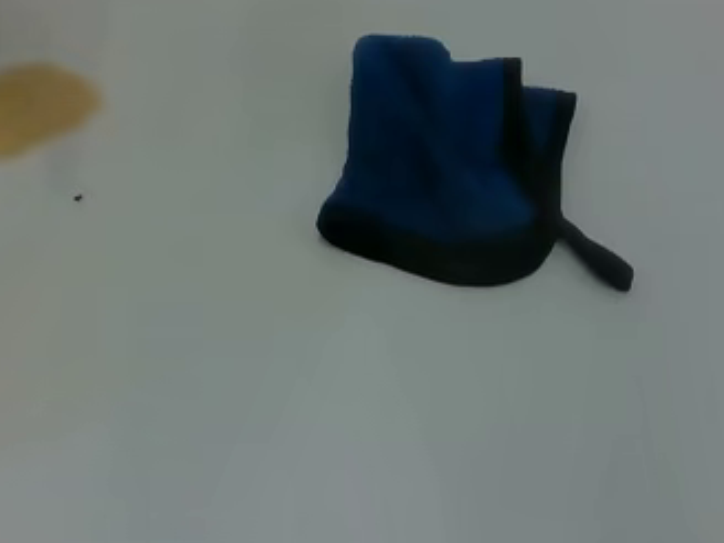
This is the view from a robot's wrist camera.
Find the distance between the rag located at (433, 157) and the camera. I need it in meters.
0.585 m.

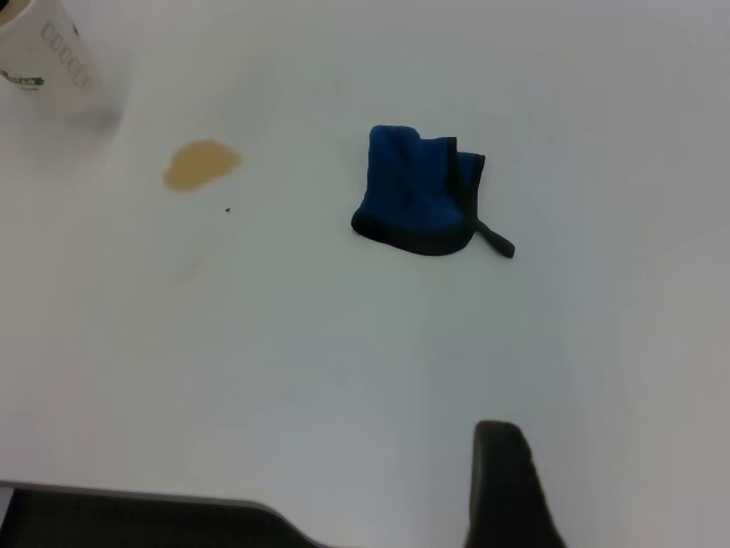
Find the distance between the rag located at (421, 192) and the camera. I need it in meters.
0.582 m.

